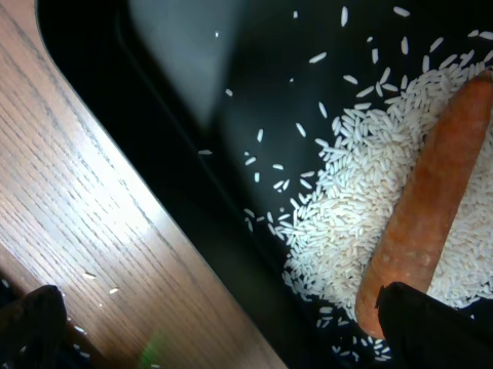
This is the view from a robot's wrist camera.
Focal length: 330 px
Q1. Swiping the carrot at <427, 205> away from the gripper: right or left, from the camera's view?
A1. right

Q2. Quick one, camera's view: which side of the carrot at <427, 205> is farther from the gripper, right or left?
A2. right

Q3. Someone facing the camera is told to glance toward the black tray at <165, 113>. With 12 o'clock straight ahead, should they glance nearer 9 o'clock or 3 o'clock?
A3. 3 o'clock

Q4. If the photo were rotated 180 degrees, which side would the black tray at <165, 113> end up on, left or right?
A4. right

